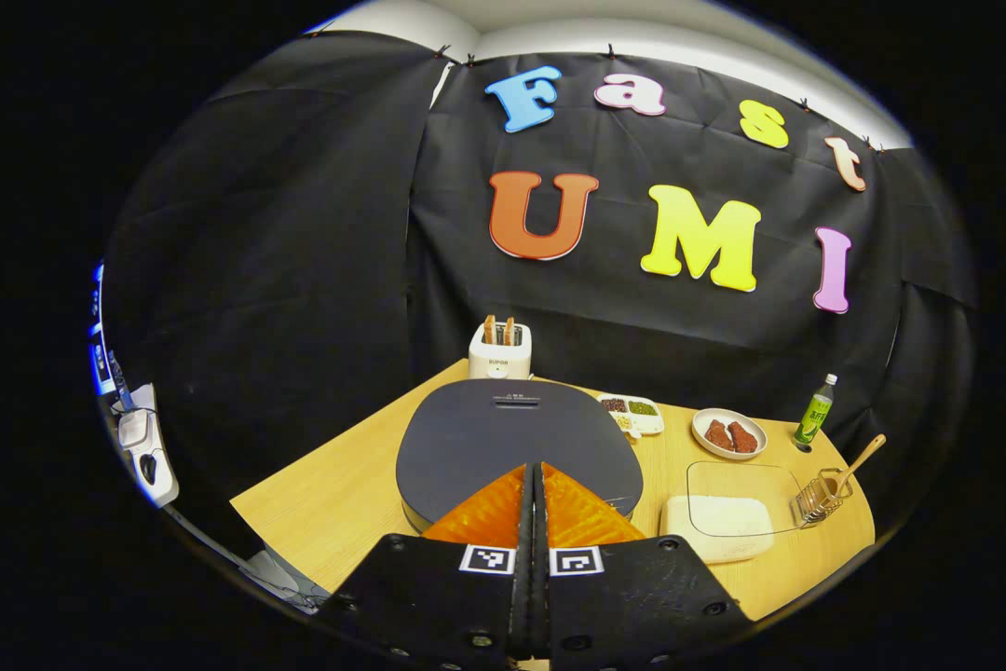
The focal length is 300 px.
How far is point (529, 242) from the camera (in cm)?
77.2
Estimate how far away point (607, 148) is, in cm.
65.5
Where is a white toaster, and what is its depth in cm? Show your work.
Position in the image: (500, 351)
Edges: (469, 346), (531, 347)
Span in the image = √((531 − 469)² + (347 − 346)²) = 62 px
Physical span ≈ 11.9 cm
Distance from the camera = focal length × physical span / span in the image = 300 × 11.9 / 62 = 57.6 cm
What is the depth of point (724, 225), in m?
0.64
